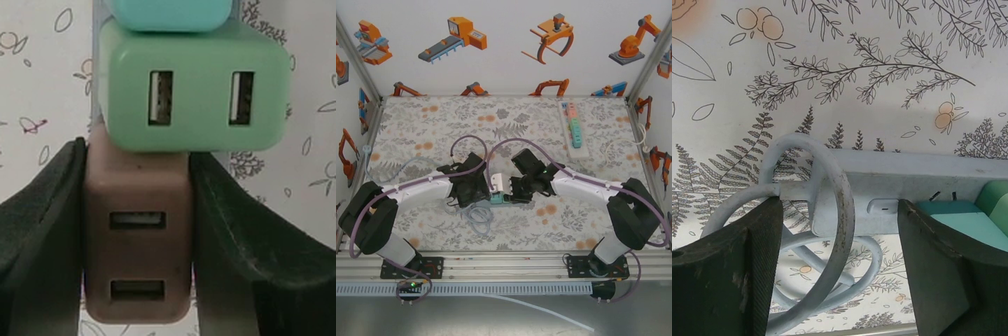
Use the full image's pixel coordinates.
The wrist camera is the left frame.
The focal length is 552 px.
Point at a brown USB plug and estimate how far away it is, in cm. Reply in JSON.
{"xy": [136, 244], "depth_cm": 12.1}
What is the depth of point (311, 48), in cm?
19.8
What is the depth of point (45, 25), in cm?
18.4
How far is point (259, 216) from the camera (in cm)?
9.5
